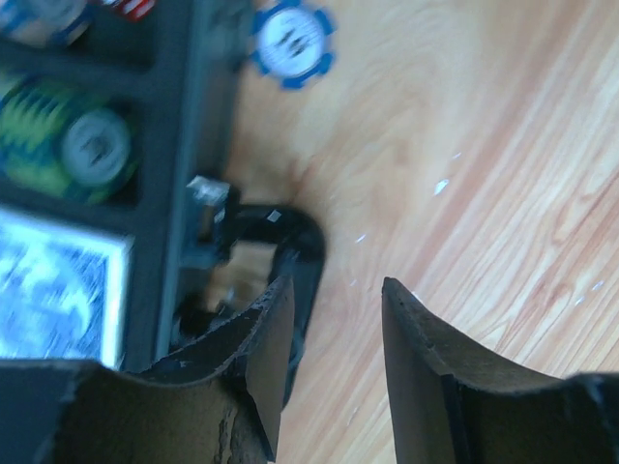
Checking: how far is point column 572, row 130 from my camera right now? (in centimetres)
17.8cm
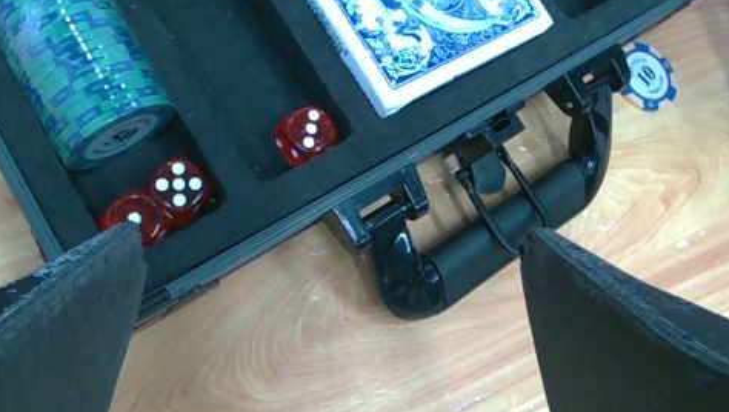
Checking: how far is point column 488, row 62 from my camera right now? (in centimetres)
26.2cm
